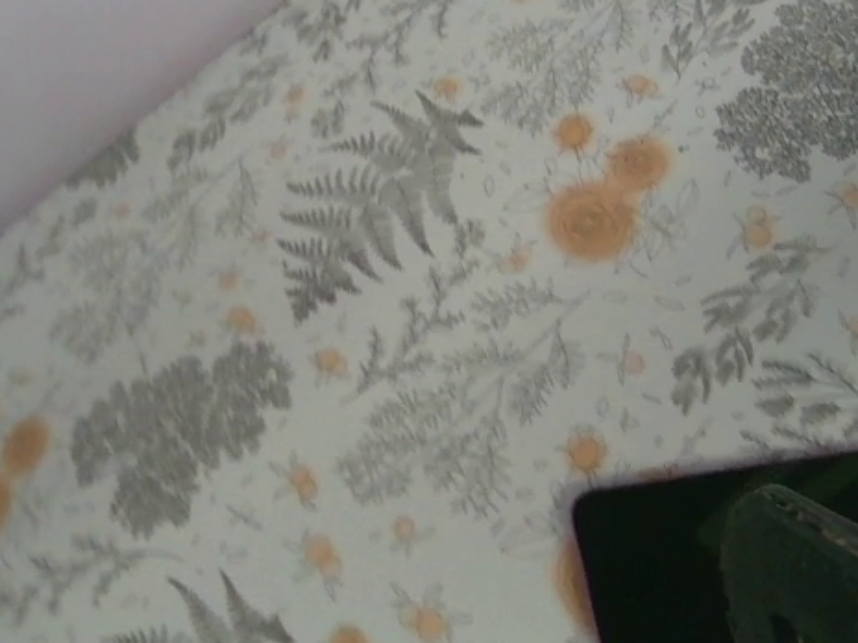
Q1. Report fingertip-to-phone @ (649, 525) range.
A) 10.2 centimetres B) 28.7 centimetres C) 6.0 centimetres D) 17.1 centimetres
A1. B

